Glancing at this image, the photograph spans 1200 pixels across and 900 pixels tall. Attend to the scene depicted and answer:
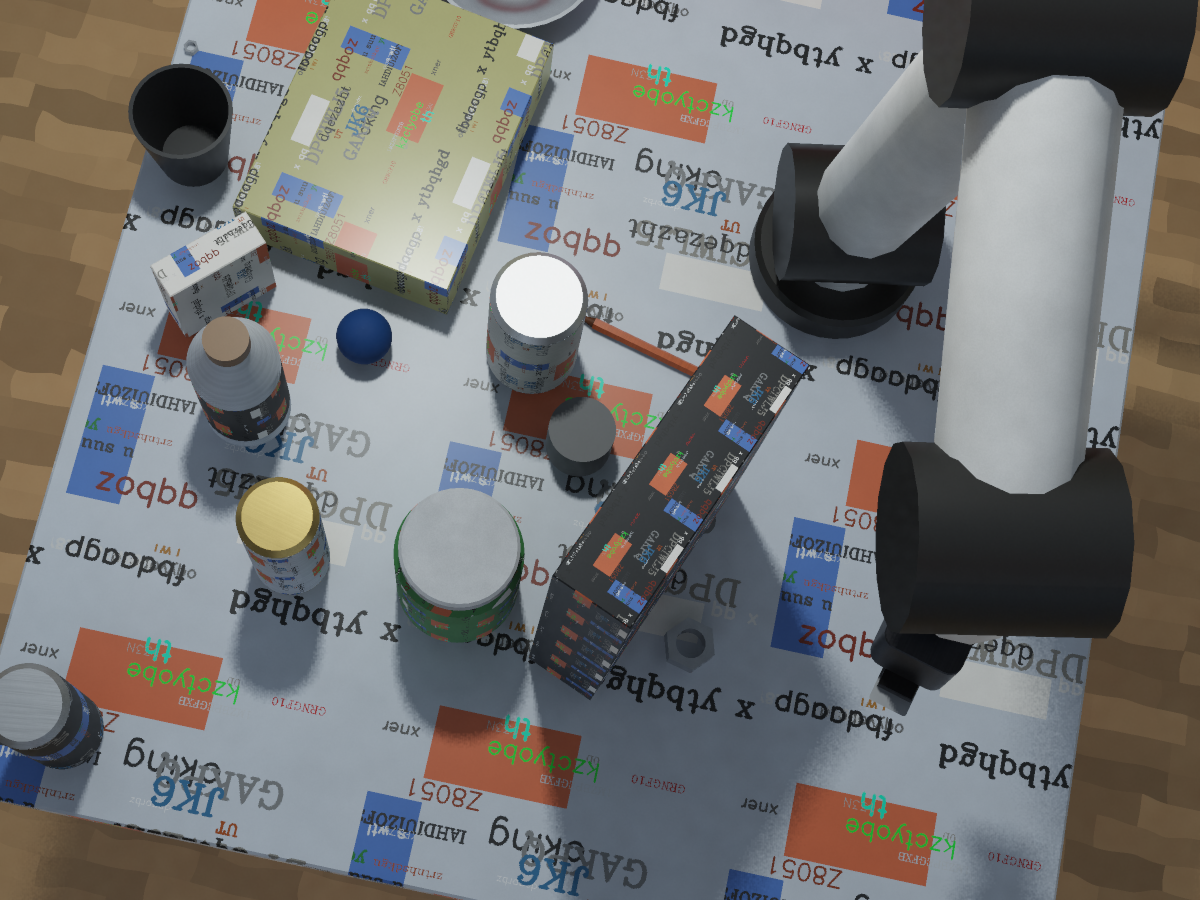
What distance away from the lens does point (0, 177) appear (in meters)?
2.30

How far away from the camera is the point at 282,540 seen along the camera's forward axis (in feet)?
4.06

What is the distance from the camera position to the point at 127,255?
141.7 centimetres

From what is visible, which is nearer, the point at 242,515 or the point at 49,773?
the point at 242,515

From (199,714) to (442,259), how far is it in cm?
35.7

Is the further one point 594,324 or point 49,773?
point 594,324

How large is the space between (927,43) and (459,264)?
0.51 metres

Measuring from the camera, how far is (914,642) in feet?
3.49

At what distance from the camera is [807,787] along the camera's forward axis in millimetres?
1357

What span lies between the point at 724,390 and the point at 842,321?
32.1 centimetres

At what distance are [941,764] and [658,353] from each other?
0.35 m

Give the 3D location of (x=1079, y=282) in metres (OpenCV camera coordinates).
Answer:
(0.225, -0.078, 0.915)

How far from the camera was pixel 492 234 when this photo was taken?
4.734 feet

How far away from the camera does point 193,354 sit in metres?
1.28

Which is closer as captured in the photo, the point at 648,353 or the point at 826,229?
the point at 826,229

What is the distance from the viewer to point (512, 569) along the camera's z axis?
1.25 metres

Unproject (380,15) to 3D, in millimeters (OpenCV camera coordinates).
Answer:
(-160, -316, 1422)
